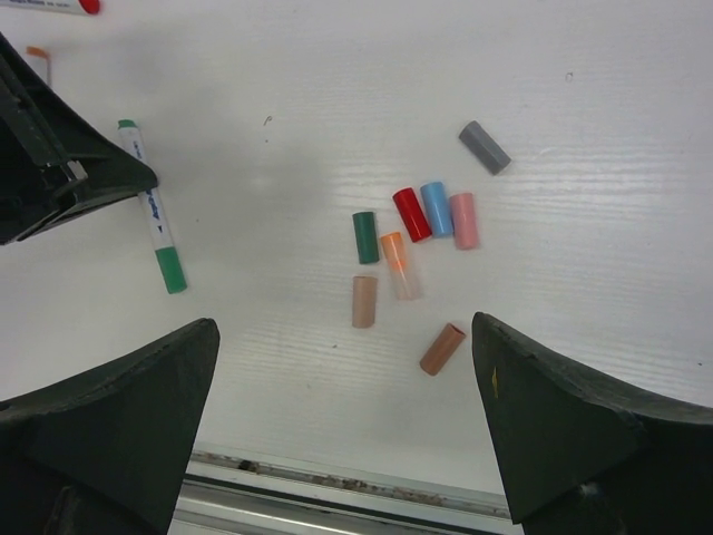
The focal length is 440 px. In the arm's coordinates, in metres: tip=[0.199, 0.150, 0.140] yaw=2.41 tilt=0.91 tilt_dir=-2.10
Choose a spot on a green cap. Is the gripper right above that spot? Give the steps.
Green cap: pixel (167, 255)
Where the gripper would land: (401, 304)
Gap right in the image ≈ -0.158 m
Gap up in the image ≈ 0.033 m
Image right, in the arm's axes = (cos(yaw), sin(yaw)) = (cos(2.41), sin(2.41)) = (-0.744, 0.668)
Image up, in the arm's axes = (-sin(yaw), cos(yaw)) = (-0.668, -0.744)
Move = gap right × image right + gap up × image up = -0.158 × (-0.744, 0.668) + 0.033 × (-0.668, -0.744) = (0.096, -0.130) m
Goal = tip + move = (0.199, 0.150) + (0.096, -0.130) = (0.295, 0.020) m
Length of the move = √(0.096² + (-0.130)²) = 0.162 m
Lined up (within 0.02 m)? 0.162 ≥ 0.02, so no
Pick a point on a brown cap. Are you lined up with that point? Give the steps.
Brown cap: pixel (441, 350)
Where the gripper would land: (401, 304)
Gap right in the image ≈ 0.023 m
Gap up in the image ≈ -0.026 m
Image right, in the arm's axes = (cos(yaw), sin(yaw)) = (cos(2.41), sin(2.41)) = (-0.744, 0.668)
Image up, in the arm's axes = (-sin(yaw), cos(yaw)) = (-0.668, -0.744)
Move = gap right × image right + gap up × image up = 0.023 × (-0.744, 0.668) + (-0.026) × (-0.668, -0.744) = (0.000, 0.035) m
Goal = tip + move = (0.199, 0.150) + (0.000, 0.035) = (0.199, 0.185) m
Length of the move = √(0.000² + 0.035²) = 0.035 m
Lined up (within 0.02 m)? 0.035 ≥ 0.02, so no
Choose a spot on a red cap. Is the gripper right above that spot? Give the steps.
Red cap: pixel (407, 203)
Where the gripper would land: (401, 304)
Gap right in the image ≈ 0.005 m
Gap up in the image ≈ 0.058 m
Image right, in the arm's axes = (cos(yaw), sin(yaw)) = (cos(2.41), sin(2.41)) = (-0.744, 0.668)
Image up, in the arm's axes = (-sin(yaw), cos(yaw)) = (-0.668, -0.744)
Move = gap right × image right + gap up × image up = 0.005 × (-0.744, 0.668) + 0.058 × (-0.668, -0.744) = (-0.042, -0.040) m
Goal = tip + move = (0.199, 0.150) + (-0.042, -0.040) = (0.157, 0.110) m
Length of the move = √((-0.042)² + (-0.040)²) = 0.058 m
Lined up (within 0.02 m)? 0.058 ≥ 0.02, so no
